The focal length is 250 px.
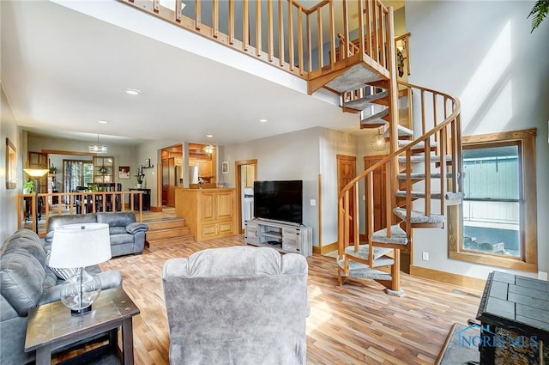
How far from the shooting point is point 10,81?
9.18 feet

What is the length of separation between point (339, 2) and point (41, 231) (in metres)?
7.53

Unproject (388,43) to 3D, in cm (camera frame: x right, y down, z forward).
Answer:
(151, -184, 328)

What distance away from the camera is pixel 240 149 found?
6.98 m

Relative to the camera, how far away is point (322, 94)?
355 centimetres

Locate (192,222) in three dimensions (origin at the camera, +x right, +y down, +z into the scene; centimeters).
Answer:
(-209, 101, 632)

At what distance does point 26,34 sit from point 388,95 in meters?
3.79

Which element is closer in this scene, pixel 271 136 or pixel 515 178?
pixel 515 178

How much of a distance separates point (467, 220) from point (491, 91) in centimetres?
176

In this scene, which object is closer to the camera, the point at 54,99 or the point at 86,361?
the point at 86,361

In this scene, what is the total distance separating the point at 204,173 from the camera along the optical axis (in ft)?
33.9

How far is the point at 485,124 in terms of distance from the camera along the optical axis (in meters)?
3.30

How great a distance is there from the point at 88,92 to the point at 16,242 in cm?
186

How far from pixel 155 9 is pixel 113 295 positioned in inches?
92.7

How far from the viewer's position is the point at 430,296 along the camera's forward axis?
124 inches

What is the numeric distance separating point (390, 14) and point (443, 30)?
108 cm

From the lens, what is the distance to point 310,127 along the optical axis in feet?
17.0

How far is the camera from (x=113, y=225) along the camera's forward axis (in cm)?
510

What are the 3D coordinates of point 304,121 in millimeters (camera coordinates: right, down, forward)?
(579, -1158, 4703)

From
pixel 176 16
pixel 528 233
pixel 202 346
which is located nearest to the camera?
pixel 202 346

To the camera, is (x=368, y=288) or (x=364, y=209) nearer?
(x=368, y=288)

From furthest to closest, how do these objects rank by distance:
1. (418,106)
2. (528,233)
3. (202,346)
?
(418,106)
(528,233)
(202,346)

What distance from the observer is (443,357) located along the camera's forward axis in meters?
2.05
